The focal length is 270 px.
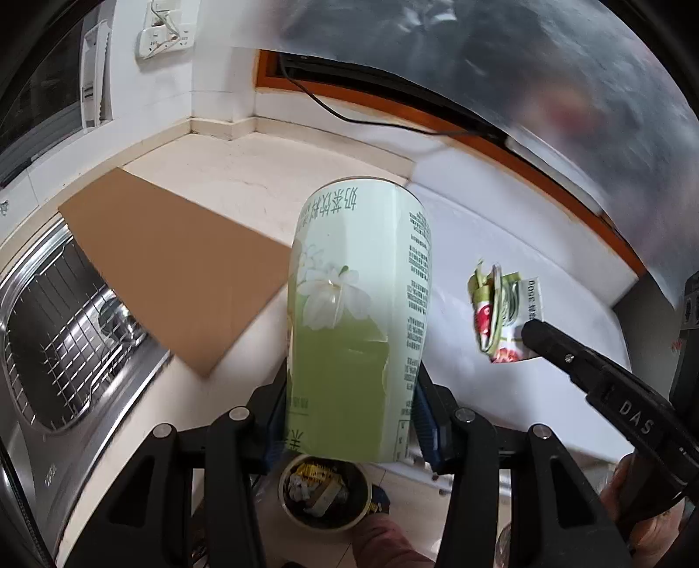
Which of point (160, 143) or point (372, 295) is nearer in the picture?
point (372, 295)

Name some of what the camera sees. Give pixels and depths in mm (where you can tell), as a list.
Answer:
- steel sink (65, 323)
- black cable (356, 121)
- brown board (174, 271): 242 mm
- tall pale green paper cup (360, 323): 79 mm
- round bin (325, 491): 654 mm

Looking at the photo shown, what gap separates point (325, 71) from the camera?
0.403m

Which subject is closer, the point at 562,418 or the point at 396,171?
the point at 562,418

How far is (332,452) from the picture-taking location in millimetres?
71

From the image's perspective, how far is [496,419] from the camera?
0.726 ft

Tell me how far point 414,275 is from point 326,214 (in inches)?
1.44

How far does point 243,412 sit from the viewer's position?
0.073m

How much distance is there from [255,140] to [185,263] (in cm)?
41.5

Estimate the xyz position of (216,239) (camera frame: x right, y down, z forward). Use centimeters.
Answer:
(-15.4, -6.6, 28.1)

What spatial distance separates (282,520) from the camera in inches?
24.45

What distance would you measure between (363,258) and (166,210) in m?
0.353

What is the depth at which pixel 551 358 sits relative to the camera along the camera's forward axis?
0.377ft

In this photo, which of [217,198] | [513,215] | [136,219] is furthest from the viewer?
[513,215]

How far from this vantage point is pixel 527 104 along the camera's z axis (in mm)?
274

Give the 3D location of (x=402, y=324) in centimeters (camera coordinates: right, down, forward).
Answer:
(1.7, 0.9, 8.4)

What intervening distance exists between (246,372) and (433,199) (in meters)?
0.442

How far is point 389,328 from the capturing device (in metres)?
0.081
